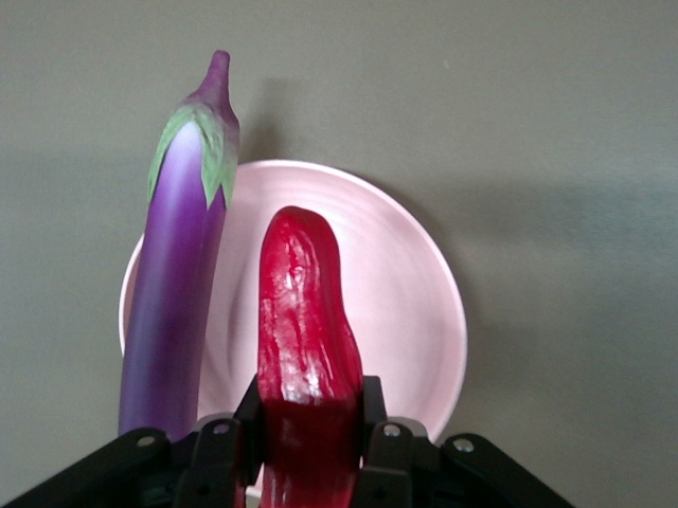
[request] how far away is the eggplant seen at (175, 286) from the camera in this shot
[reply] 191 mm
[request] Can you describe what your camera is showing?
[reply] A glossy red pepper-shaped object is between the black gripper jaws, with a purple eggplant and a round pink plate on a plain grey surface behind it.
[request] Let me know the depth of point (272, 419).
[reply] 130 mm
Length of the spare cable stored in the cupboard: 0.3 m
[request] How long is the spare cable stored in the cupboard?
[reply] The spare cable is 0.3 m long.
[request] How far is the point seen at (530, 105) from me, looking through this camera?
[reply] 218 mm
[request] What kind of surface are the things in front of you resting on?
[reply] A plain grey surface.
